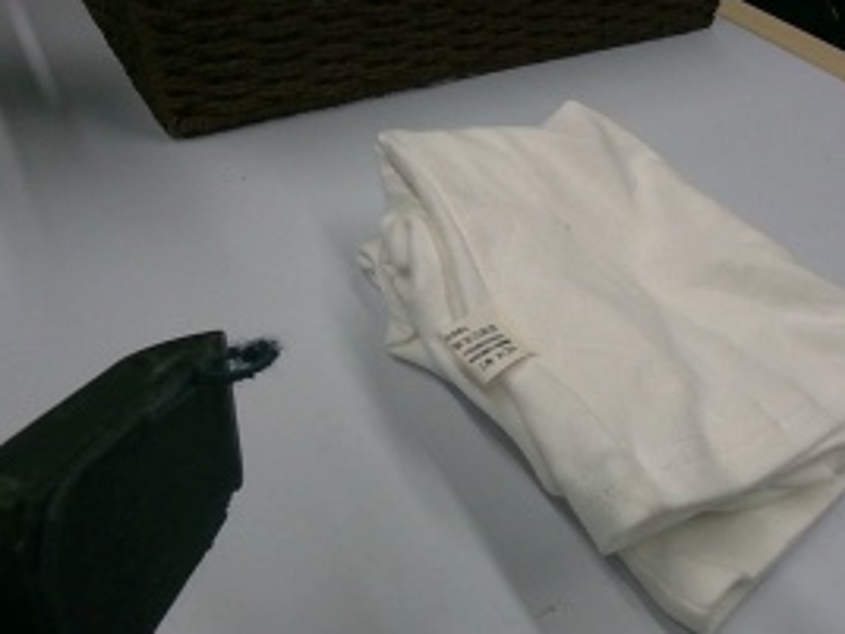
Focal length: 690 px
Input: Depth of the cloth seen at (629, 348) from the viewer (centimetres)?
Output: The estimated depth of the cloth seen at (629, 348) from the camera is 19.9 cm.
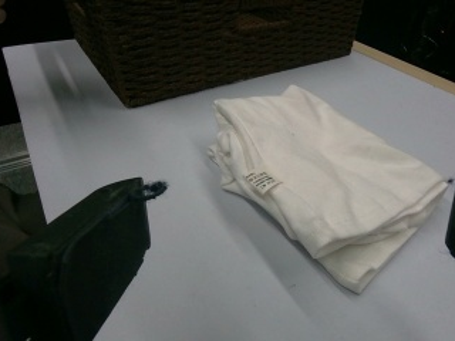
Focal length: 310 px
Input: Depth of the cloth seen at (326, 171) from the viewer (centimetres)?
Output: The estimated depth of the cloth seen at (326, 171) from the camera is 23.1 cm.
